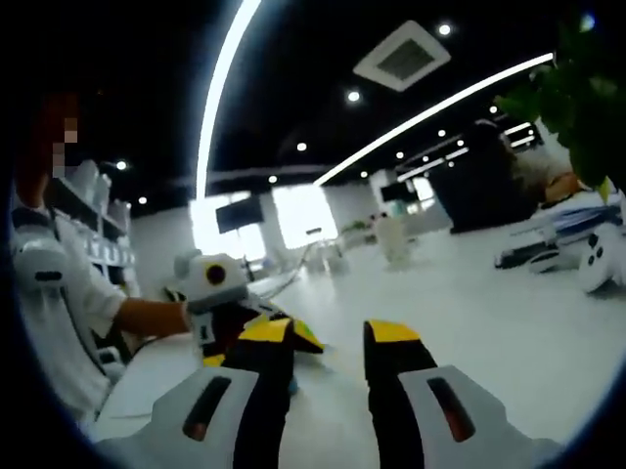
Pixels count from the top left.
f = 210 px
- Please estimate how far the spot at pixel (213,141) lies from the spot at pixel (404,314). Measure in metres.
- ~3.78 meters
- quick check: the spot at pixel (229,192) or the spot at pixel (152,253) closer to cam?
- the spot at pixel (152,253)
- What is the range offset of the spot at pixel (397,113) behind the spot at pixel (213,141) (metres)?
- ~0.65 meters
